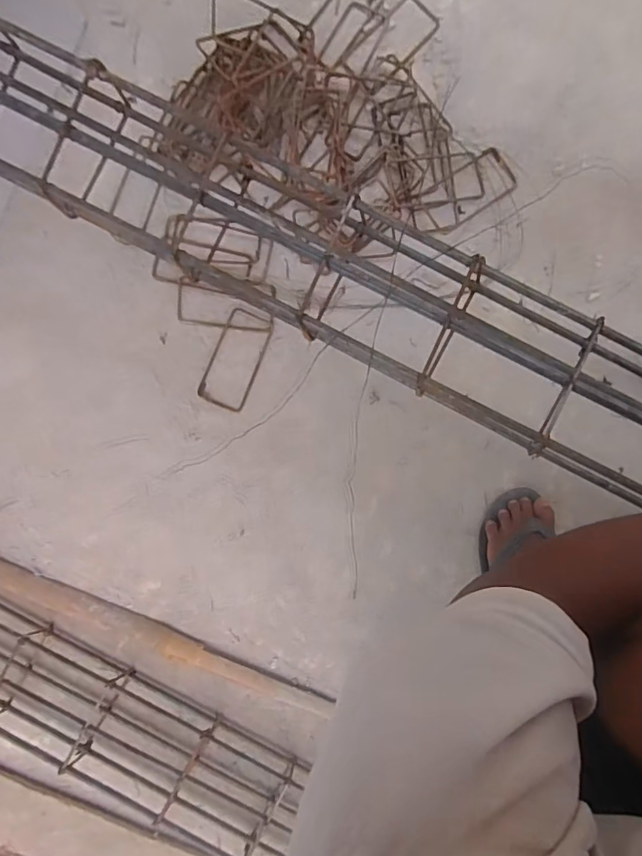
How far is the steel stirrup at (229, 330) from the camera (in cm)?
77.4
